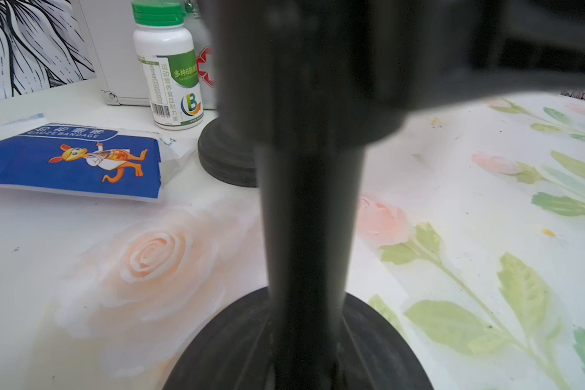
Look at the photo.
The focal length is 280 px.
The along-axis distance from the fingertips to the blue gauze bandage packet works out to 10.9 centimeters.
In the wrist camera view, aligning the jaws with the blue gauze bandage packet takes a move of 16.0 centimeters left and 1.3 centimeters up.
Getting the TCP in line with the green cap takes 13.4 centimeters left and 9.7 centimeters up.
